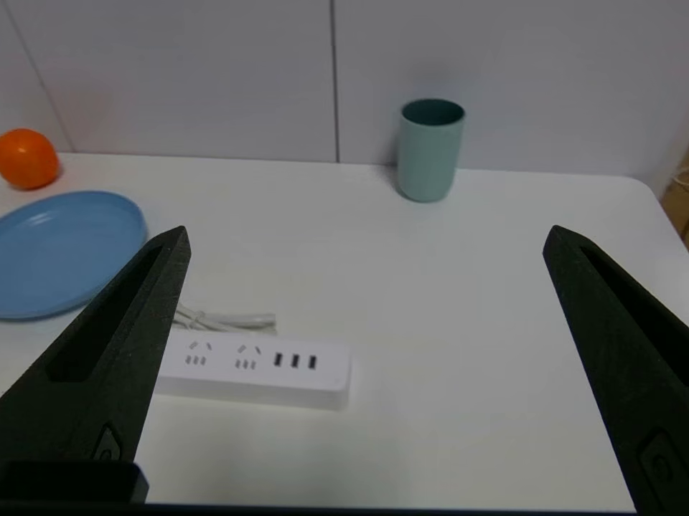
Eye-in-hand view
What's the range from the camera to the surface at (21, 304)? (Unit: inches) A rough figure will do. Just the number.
18
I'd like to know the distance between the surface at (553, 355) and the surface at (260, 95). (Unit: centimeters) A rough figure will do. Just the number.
45
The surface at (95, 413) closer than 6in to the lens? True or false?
True.
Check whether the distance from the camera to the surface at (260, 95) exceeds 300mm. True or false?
True.
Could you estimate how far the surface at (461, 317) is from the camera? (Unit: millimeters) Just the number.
439
